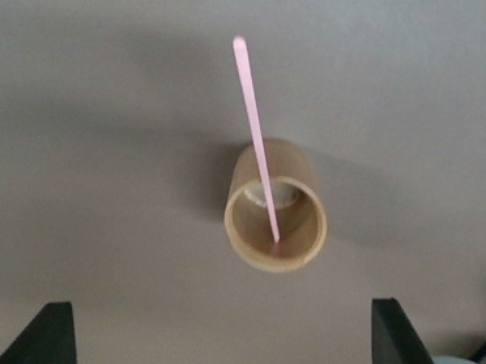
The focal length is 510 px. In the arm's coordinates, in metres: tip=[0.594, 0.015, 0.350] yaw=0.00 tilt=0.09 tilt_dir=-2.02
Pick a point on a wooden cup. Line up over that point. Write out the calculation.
Wooden cup: at (299, 212)
Where the gripper would land: (257, 114)
Gap right in the picture ≈ 0.040 m
Gap up in the picture ≈ -0.085 m
Picture right, in the arm's axes = (cos(yaw), sin(yaw)) = (cos(0.00), sin(0.00)) = (1.000, 0.000)
Picture up, in the arm's axes = (-sin(yaw), cos(yaw)) = (0.000, 1.000)
Move = gap right × picture right + gap up × picture up = 0.040 × (1.000, 0.000) + (-0.085) × (0.000, 1.000) = (0.040, -0.085) m
Target = tip + move = (0.594, 0.015) + (0.040, -0.085) = (0.634, -0.070) m
Length of the move = √(0.040² + (-0.085)²) = 0.094 m
Lined up to begin with (within 0.02 m)? 0.094 ≥ 0.02, so no
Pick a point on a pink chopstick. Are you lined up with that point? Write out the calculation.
Pink chopstick: at (259, 148)
Where the gripper would land: (257, 114)
Gap right in the picture ≈ 0.005 m
Gap up in the picture ≈ -0.002 m
Picture right, in the arm's axes = (cos(yaw), sin(yaw)) = (cos(0.00), sin(0.00)) = (1.000, 0.000)
Picture up, in the arm's axes = (-sin(yaw), cos(yaw)) = (0.000, 1.000)
Move = gap right × picture right + gap up × picture up = 0.005 × (1.000, 0.000) + (-0.002) × (0.000, 1.000) = (0.005, -0.002) m
Target = tip + move = (0.594, 0.015) + (0.005, -0.002) = (0.599, 0.013) m
Length of the move = √(0.005² + (-0.002)²) = 0.005 m
Lined up (within 0.02 m)? 0.005 < 0.02, so yes
